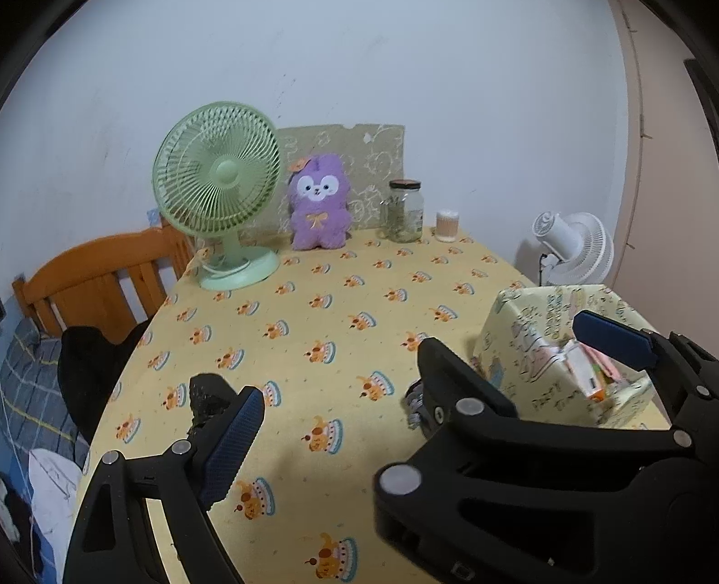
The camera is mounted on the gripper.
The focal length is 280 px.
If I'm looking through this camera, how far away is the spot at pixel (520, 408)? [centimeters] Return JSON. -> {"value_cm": 20.3}
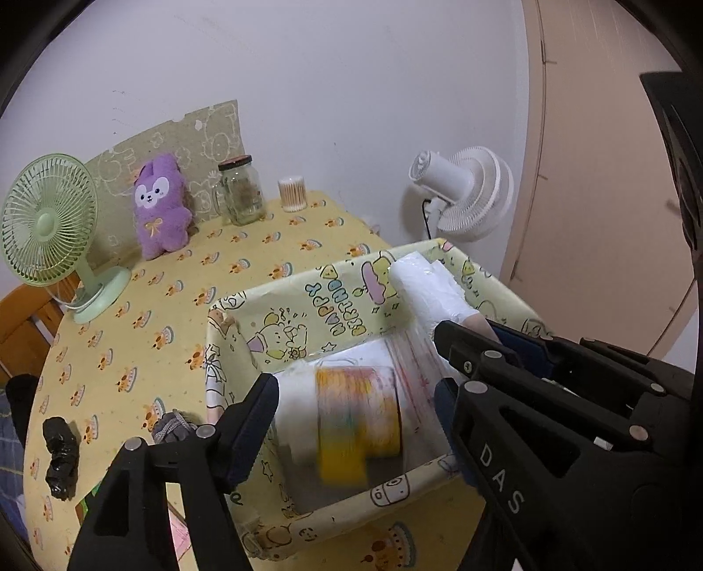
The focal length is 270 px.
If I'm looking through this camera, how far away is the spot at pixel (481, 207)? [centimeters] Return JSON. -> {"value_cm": 59.1}
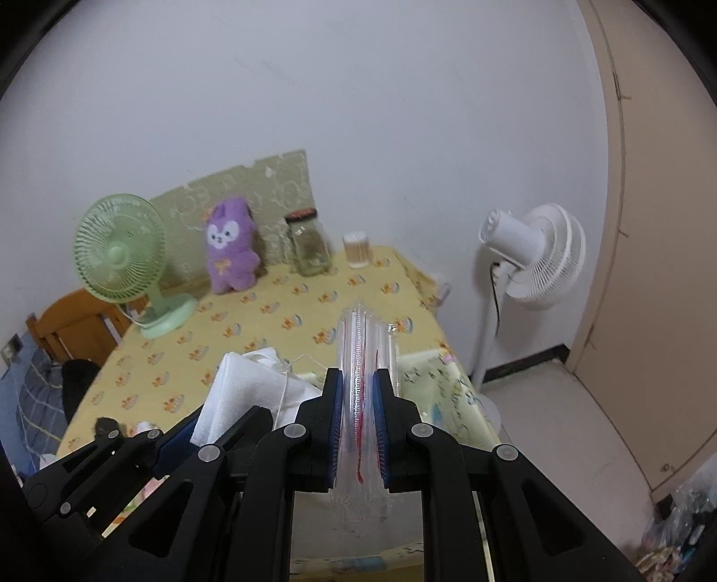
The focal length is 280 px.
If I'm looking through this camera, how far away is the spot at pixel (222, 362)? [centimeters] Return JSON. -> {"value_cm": 12.3}
